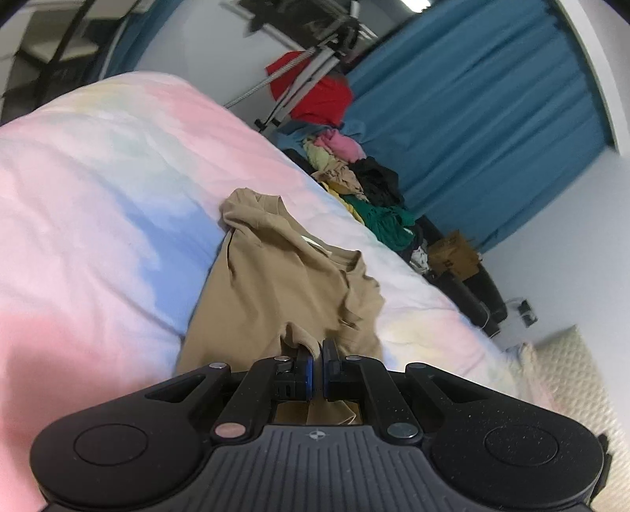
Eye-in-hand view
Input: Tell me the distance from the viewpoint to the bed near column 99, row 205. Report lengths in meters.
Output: Its depth is about 0.213 meters.
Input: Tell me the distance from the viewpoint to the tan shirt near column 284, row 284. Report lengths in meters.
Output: Its depth is about 0.318 meters.
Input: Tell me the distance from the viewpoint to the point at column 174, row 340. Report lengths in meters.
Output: Its depth is about 0.214 meters.
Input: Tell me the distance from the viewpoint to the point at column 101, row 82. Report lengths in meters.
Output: Its depth is about 0.298 meters.
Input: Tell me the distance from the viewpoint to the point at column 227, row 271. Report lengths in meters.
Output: Its depth is about 0.286 meters.
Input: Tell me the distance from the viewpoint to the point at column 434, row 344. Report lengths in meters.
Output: Its depth is about 0.629 meters.
